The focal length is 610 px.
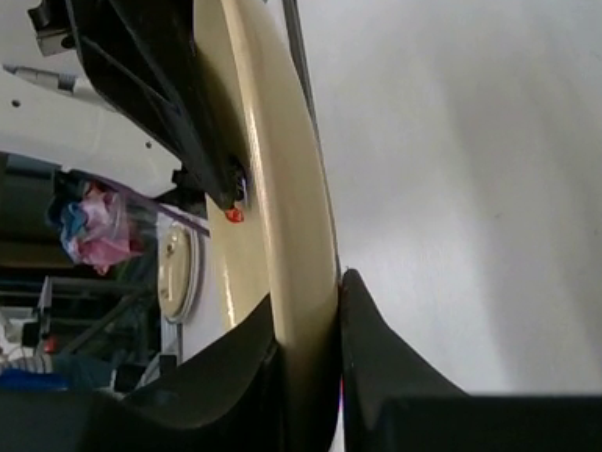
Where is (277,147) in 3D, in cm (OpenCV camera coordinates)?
(-0.4, -1.4, 10.7)

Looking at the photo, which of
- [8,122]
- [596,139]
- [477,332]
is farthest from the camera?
[8,122]

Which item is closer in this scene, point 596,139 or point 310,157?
point 310,157

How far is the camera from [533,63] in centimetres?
38.7

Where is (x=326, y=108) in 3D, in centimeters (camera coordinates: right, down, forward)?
(2.8, -12.6, 65.6)

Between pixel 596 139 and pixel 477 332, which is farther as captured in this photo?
pixel 477 332

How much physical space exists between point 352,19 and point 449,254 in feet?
0.985

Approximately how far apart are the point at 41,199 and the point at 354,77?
315.2cm

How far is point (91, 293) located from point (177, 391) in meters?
3.532

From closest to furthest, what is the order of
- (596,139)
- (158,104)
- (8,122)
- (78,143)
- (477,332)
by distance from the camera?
(158,104) → (596,139) → (477,332) → (8,122) → (78,143)

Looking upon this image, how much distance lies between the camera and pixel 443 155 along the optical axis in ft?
1.515

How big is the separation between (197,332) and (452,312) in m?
0.602

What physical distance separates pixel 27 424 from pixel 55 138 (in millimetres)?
551

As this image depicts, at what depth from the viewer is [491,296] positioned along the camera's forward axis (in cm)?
39.9

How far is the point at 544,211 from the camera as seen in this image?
1.198 feet

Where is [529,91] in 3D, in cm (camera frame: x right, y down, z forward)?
(15.0, -8.8, 38.9)

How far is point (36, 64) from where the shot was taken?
933mm

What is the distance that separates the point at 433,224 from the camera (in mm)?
464

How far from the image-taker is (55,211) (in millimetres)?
2668

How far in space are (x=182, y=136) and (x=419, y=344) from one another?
300 millimetres

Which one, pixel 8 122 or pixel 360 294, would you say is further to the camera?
pixel 8 122

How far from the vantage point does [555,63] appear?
0.370 m

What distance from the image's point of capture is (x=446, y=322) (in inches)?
17.24
